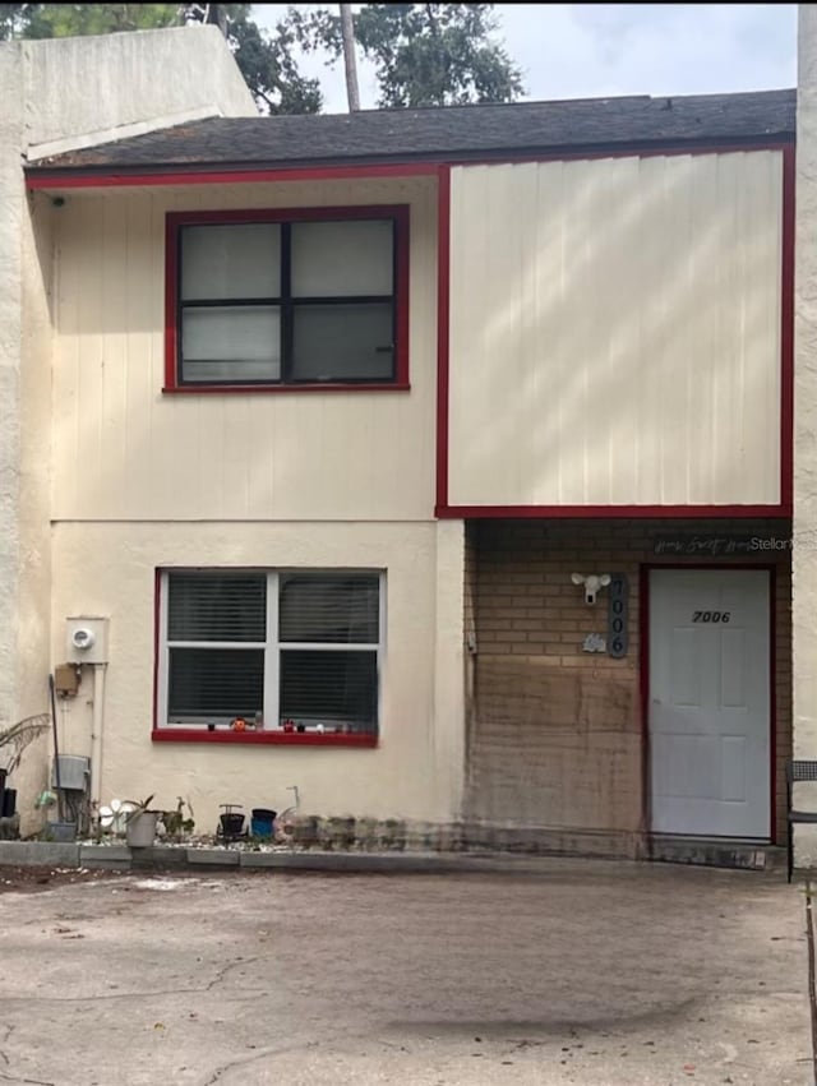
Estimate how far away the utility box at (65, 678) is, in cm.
1183.6
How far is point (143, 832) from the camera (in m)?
11.000
